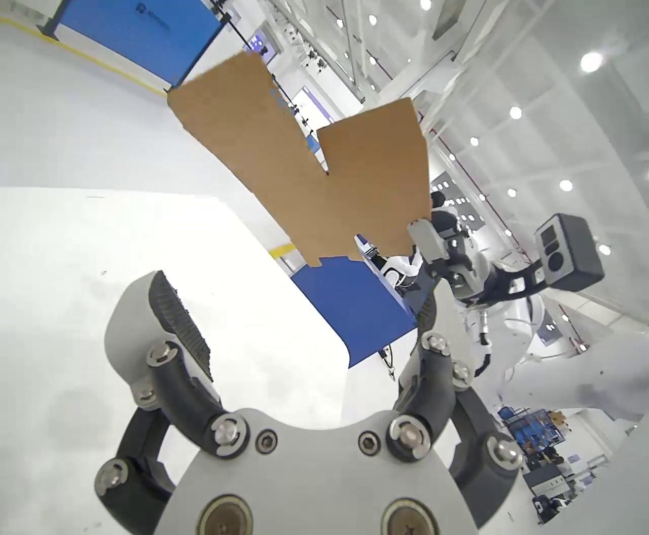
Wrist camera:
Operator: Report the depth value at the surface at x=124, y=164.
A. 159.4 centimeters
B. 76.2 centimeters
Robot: A
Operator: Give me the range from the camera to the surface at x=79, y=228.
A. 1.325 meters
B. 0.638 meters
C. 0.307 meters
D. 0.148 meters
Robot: C
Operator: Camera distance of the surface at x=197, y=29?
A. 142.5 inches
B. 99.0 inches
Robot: B
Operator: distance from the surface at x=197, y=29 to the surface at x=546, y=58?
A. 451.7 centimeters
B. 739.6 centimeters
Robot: B
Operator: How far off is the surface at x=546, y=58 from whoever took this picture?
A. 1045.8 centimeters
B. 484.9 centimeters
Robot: B
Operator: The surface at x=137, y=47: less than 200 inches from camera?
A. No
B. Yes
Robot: B
